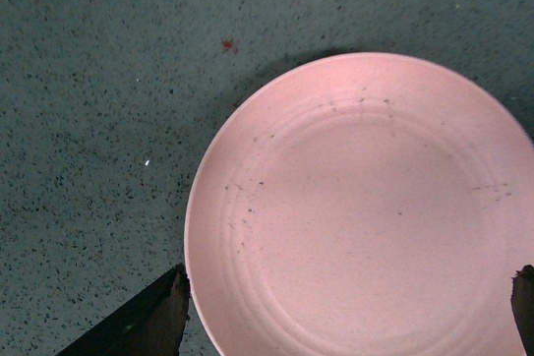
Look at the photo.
The pink plate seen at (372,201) sideways from the fingers: how far? Use a full sentence. -> The off-center distance of the pink plate from the gripper centerline is 1.2 inches to the right.
Report the distance the pink plate lies ahead of the fingertips along the gripper's heading. Use a full sentence. -> Along the gripper's pointing direction, the pink plate lies ahead of the fingertips by 5.7 inches.
